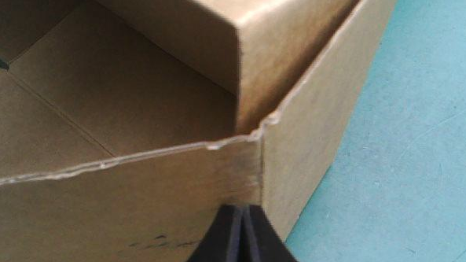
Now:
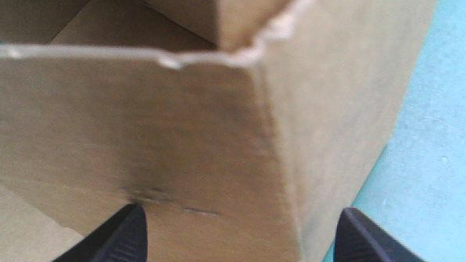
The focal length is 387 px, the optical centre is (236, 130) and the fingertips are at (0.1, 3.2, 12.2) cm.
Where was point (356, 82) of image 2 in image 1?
[310, 133]
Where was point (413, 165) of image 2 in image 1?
[352, 186]
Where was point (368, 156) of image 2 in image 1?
[315, 177]
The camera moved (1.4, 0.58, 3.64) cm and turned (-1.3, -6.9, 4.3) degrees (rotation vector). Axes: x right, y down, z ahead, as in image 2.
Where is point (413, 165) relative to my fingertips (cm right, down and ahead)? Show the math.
In image 1: (352, 186)
Lens distortion: small
Without the rotation = (352, 186) rotated by (1.3, 6.9, -4.3) degrees = (408, 168)
Shift in x = 408 − 413 = -5 px, too small to triangulate
Depth by eye ≈ 22.8 cm
Right of the camera = (x − centre x) × depth ÷ focal length = (413 − 236) × 22.8 ÷ 387 = 10.4 cm
Down from the camera = (y − centre y) × depth ÷ focal length = (165 − 130) × 22.8 ÷ 387 = 2.1 cm
Offset = (right, down, depth) − fingertips = (10.4, 2.1, 22.8) − (0.1, 3.2, 12.2) = (10.3, -1.1, 10.6) cm
If I closed now, would that point be between the fingertips? no
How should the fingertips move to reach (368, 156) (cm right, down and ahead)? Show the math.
In image 1: (315, 177)
Lens distortion: small
Without the rotation = (315, 177) rotated by (1.3, 6.9, -4.3) degrees = (368, 162)
Shift in y = 162 − 156 = 6 px, too small to triangulate
Depth by eye ≈ 18.9 cm
Right of the camera = (x − centre x) × depth ÷ focal length = (368 − 236) × 18.9 ÷ 387 = 6.4 cm
Down from the camera = (y − centre y) × depth ÷ focal length = (156 − 130) × 18.9 ÷ 387 = 1.3 cm
Offset = (right, down, depth) − fingertips = (6.4, 1.3, 18.9) − (0.1, 3.2, 12.2) = (6.3, -1.9, 6.7) cm
If I closed now, would that point be between the fingertips? no
